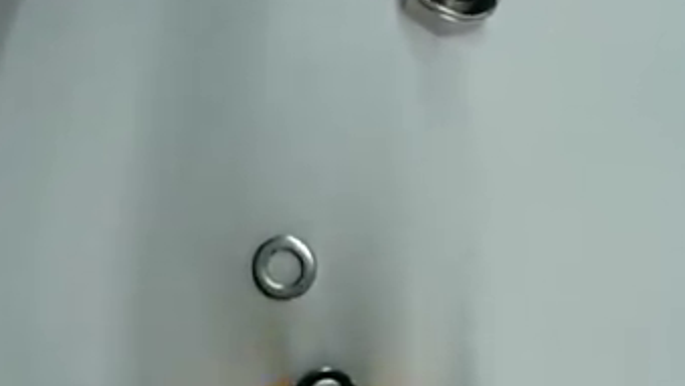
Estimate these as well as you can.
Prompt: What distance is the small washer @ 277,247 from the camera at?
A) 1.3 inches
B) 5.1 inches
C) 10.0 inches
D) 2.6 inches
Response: B

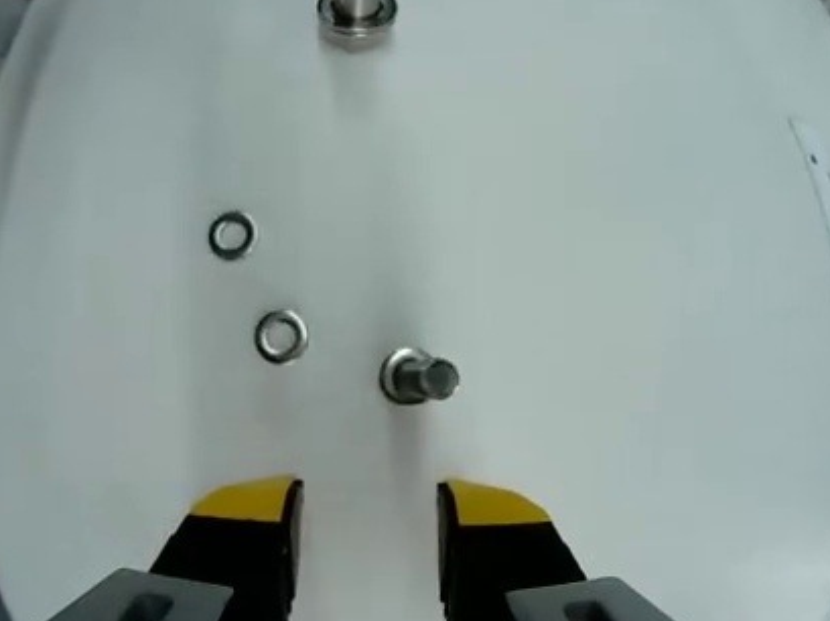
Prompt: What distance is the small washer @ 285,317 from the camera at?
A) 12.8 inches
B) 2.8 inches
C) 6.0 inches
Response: C

